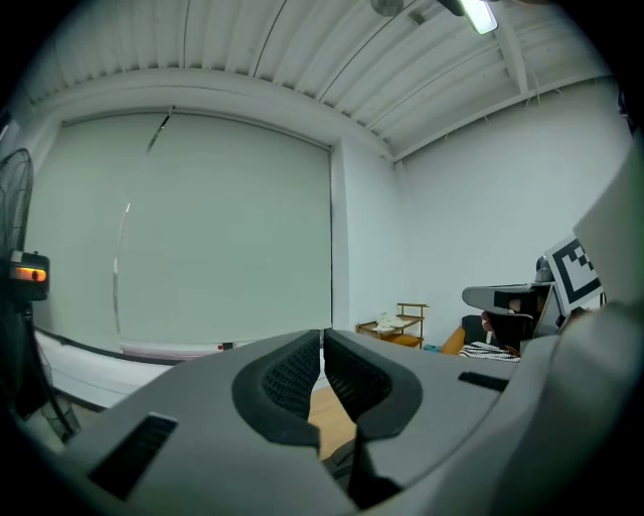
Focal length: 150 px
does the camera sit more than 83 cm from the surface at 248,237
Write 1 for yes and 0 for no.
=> 1
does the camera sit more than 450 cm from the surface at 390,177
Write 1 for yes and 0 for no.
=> 0
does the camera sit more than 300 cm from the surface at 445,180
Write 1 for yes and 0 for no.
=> 0
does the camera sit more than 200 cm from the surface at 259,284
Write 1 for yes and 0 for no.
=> 0
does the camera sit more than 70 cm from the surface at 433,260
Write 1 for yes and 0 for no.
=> 1
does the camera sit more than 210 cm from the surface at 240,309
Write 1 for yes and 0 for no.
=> 0
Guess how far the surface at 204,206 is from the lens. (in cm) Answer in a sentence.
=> The surface at 204,206 sits about 103 cm away.
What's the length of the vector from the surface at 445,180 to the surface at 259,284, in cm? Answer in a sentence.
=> I'd say 259 cm.
